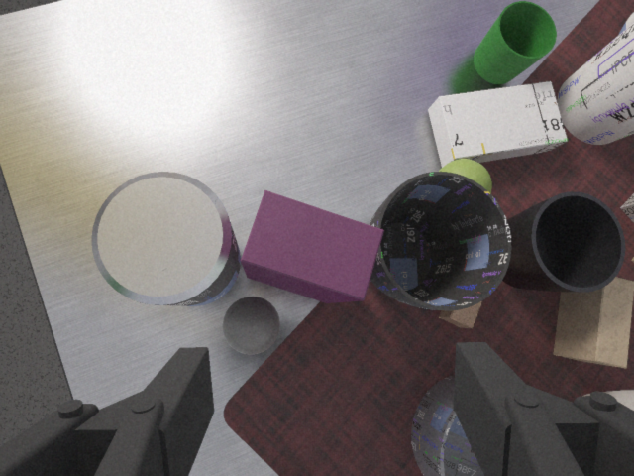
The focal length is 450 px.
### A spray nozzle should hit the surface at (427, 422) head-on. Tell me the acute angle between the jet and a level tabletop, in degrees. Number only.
1

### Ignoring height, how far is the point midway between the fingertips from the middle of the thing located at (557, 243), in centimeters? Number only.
20.2

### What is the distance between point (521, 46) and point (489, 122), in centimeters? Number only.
9.0

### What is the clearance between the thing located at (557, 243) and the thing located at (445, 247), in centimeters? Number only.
3.1

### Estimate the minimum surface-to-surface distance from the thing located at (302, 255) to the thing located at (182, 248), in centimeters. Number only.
0.7

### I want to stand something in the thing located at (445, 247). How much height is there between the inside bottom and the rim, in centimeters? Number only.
9.0

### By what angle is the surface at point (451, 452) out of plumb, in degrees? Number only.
90

